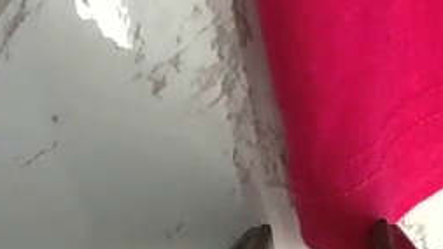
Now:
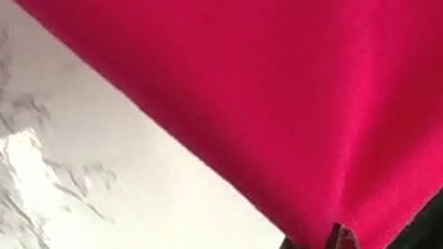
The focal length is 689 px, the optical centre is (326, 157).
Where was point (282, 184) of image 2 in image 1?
moved
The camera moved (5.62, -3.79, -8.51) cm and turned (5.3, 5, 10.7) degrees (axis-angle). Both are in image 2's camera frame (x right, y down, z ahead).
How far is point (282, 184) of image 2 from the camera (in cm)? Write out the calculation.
Match in image 1: it moved, so can't triangulate
Estimated depth ≈ 13.8 cm
